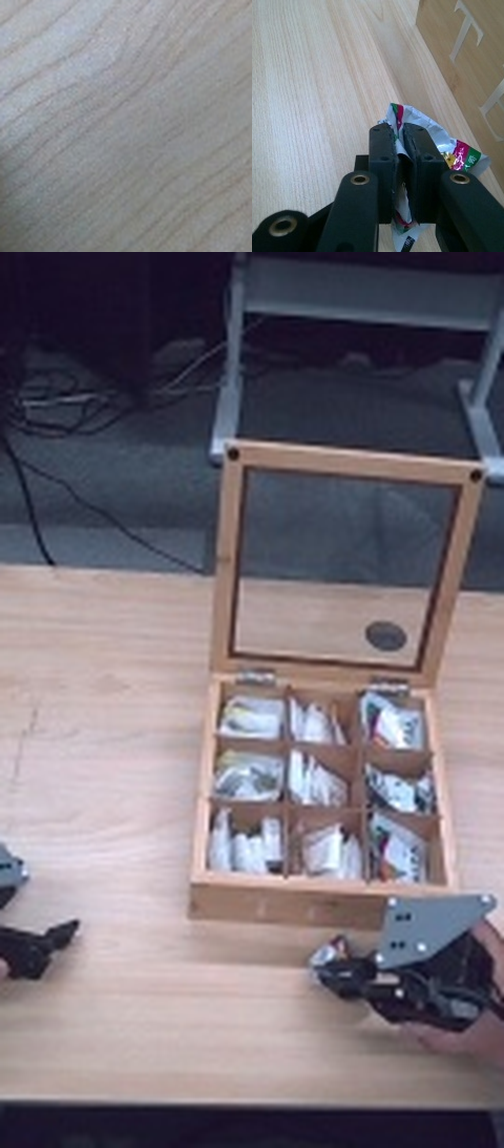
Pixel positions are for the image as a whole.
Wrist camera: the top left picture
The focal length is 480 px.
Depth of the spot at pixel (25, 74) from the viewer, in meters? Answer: 0.111 m.
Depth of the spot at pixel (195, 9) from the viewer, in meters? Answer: 0.120 m.
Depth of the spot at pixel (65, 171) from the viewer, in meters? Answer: 0.102 m.
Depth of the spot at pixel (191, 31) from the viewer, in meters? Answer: 0.117 m.
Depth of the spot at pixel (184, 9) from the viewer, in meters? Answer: 0.119 m.
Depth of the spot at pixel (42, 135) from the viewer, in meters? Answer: 0.105 m.
